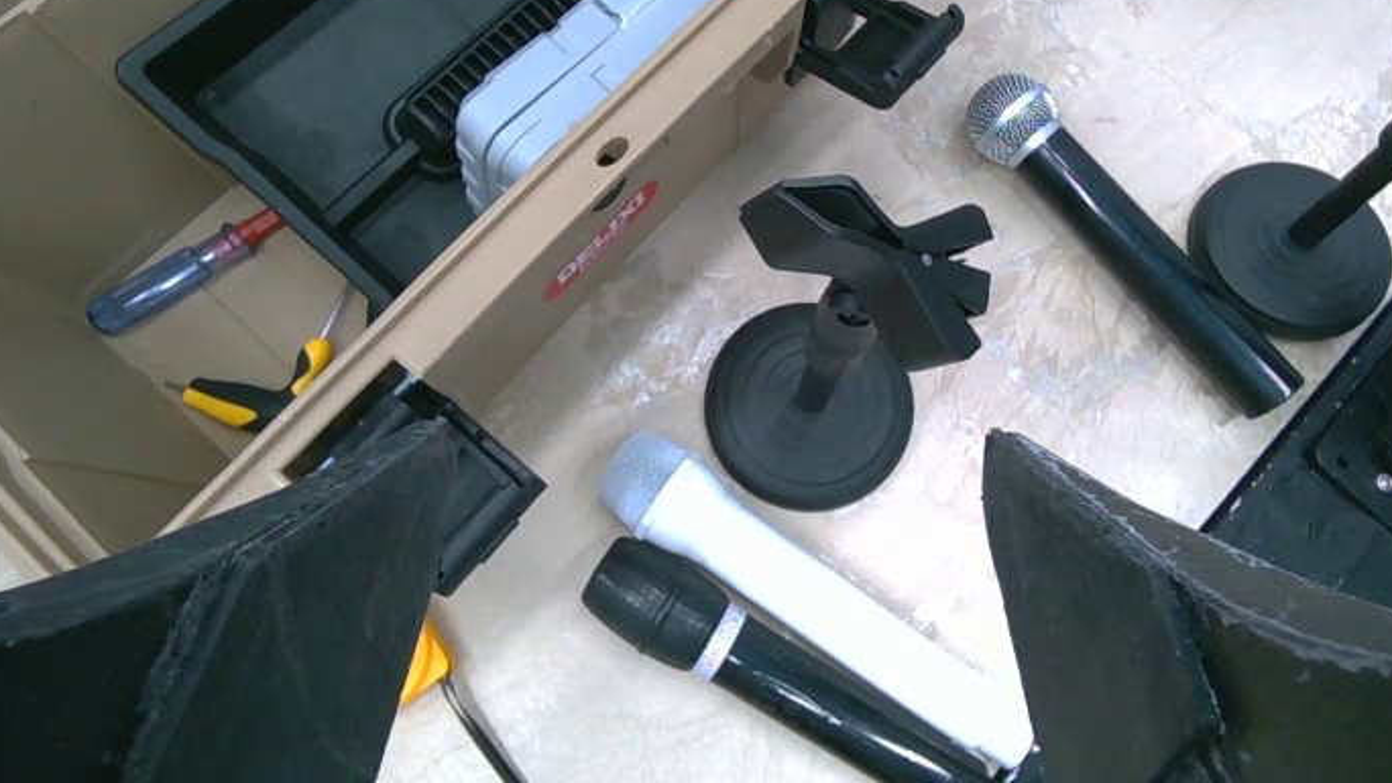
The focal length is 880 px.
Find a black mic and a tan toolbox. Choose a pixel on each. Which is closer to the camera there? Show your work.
Black mic: at (1020, 137), depth ~ 48.1 cm
Tan toolbox: at (49, 184), depth ~ 39.1 cm
Comparison: 39.1 < 48.1
Answer: tan toolbox
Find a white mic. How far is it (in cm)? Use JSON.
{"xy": [666, 497], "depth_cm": 40.5}
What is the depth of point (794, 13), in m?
0.351
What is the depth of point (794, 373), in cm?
46.0
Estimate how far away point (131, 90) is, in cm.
36.9
